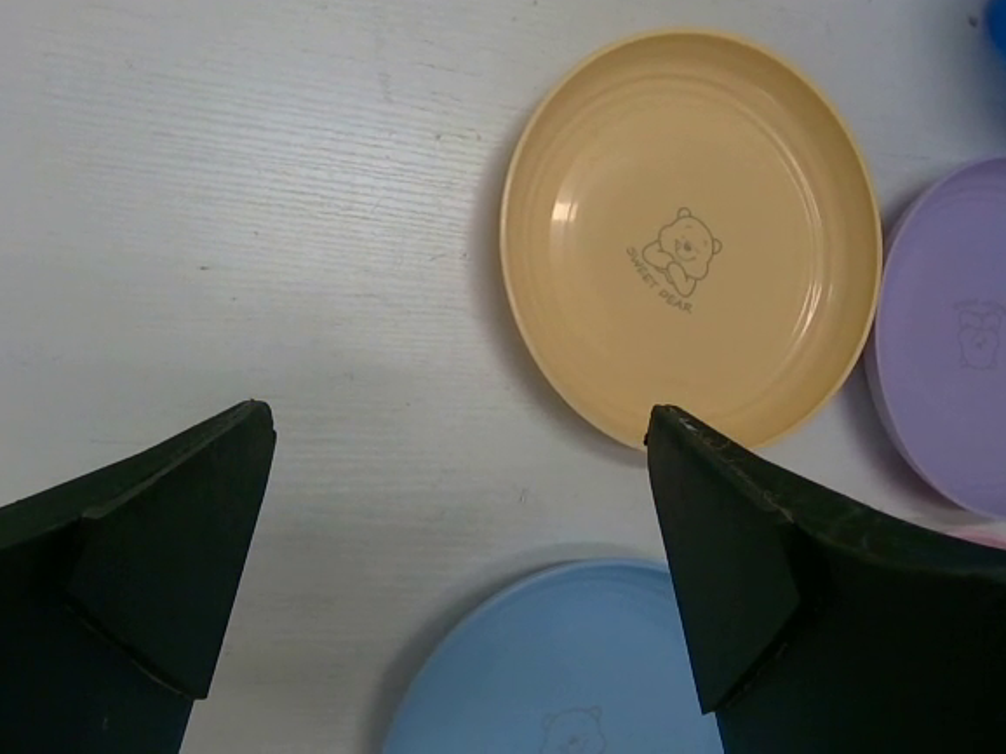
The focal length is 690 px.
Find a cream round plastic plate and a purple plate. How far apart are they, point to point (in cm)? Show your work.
Cream round plastic plate: pixel (693, 227), depth ≈ 33.5 cm
Purple plate: pixel (959, 345), depth ≈ 38.1 cm
Difference across the image ≈ 17.5 cm
Depth difference = 38.1 − 33.5 = 4.6 cm
Distance = √(difference across the image² + depth difference²) = √(17.5² + 4.6²) = 18.1 cm
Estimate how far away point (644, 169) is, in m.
0.33
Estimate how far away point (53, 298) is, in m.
0.27
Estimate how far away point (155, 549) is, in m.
0.10
